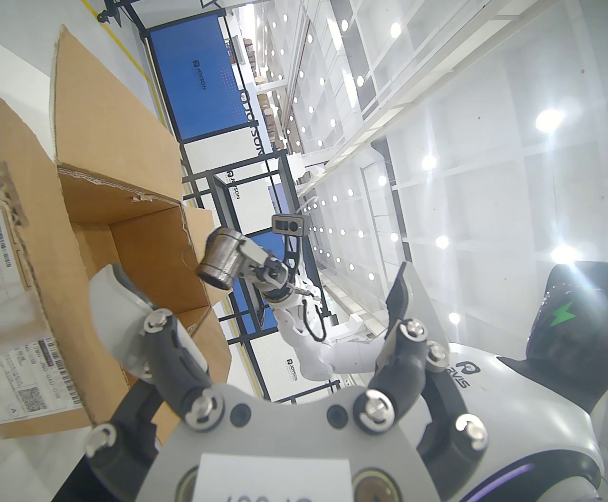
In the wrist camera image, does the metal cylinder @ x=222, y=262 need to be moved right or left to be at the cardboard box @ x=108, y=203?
left
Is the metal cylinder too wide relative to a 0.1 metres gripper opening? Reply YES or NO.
NO
